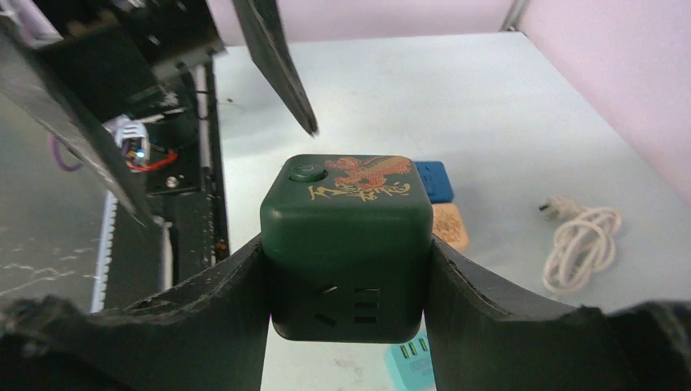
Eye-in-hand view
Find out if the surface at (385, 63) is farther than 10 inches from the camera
Yes.
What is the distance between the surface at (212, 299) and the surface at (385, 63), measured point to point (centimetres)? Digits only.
68.8
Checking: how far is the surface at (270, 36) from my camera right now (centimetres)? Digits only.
17.3
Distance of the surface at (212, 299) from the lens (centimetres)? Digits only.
8.1
